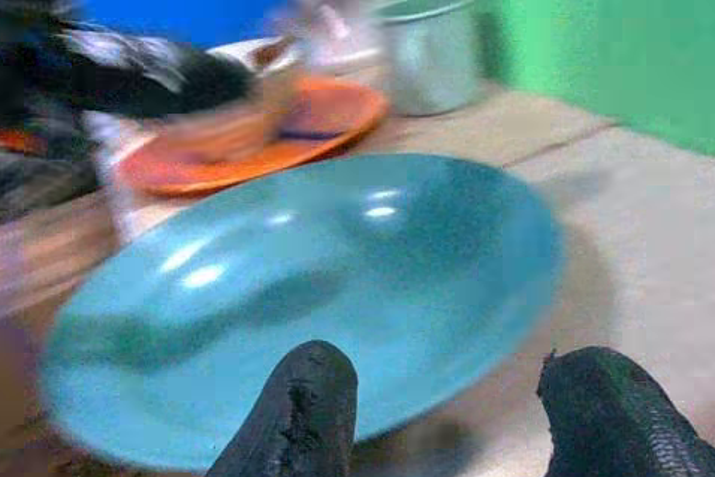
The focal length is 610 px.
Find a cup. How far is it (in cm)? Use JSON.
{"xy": [428, 33], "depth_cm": 43.8}
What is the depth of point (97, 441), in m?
0.206
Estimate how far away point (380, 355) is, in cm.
24.8
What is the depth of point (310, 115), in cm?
51.5
